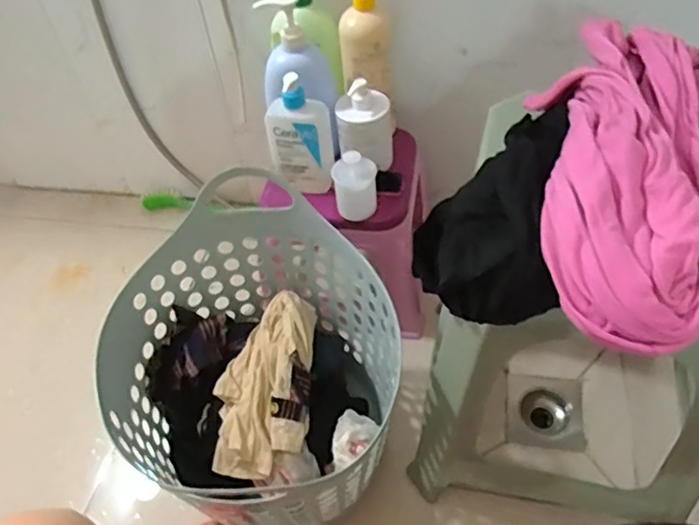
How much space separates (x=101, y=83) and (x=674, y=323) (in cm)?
109.9

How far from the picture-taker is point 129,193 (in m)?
1.400

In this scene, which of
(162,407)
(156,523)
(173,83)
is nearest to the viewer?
(162,407)

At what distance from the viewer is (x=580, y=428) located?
3.096 ft

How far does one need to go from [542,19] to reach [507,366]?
580 mm

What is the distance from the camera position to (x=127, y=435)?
2.328ft

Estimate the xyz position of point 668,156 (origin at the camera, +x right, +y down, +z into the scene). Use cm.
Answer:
(23.5, -7.8, 42.6)

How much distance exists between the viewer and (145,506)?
0.984 meters

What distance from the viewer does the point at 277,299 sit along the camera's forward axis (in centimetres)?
86.3

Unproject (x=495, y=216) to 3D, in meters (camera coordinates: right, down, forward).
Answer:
(0.121, -0.038, 0.478)

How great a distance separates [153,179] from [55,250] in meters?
0.284

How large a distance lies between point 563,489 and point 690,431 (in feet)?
0.699

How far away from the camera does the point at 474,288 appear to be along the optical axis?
0.463 metres

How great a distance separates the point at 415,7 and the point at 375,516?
2.541 ft

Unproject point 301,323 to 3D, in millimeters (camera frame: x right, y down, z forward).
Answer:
(-71, 91, 858)

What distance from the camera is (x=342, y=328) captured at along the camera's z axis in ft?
3.128

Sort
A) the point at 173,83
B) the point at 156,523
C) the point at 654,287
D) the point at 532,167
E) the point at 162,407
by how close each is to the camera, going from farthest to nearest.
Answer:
the point at 173,83
the point at 156,523
the point at 162,407
the point at 532,167
the point at 654,287

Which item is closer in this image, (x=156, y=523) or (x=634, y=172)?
(x=634, y=172)

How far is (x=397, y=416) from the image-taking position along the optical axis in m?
0.947

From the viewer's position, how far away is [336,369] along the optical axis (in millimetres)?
914

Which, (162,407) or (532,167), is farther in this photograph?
(162,407)

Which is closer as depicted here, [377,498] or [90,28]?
[377,498]

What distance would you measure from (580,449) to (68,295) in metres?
1.096
